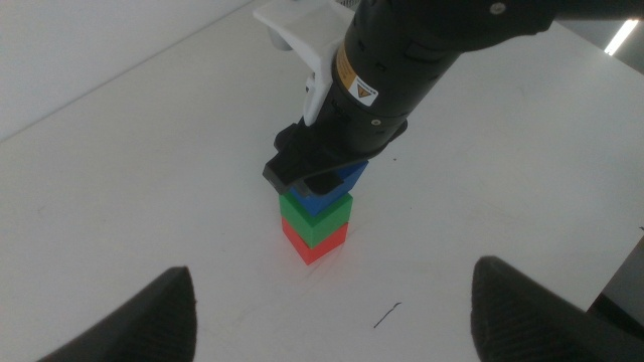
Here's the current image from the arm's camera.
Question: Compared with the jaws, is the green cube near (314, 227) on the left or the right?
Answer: Left.

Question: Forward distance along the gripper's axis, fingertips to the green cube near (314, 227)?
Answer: 264 mm.

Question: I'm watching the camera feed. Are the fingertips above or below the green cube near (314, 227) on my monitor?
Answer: Below.

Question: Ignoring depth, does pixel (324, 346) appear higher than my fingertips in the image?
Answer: No.

